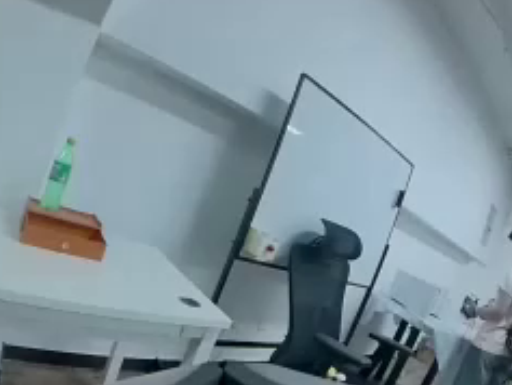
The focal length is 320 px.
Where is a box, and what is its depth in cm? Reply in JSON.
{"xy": [48, 232], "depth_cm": 82.5}
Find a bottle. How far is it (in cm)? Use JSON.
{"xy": [59, 178], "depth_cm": 96.2}
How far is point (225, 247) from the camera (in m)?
1.754
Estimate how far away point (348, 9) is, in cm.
162.2
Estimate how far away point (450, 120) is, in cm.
245.8
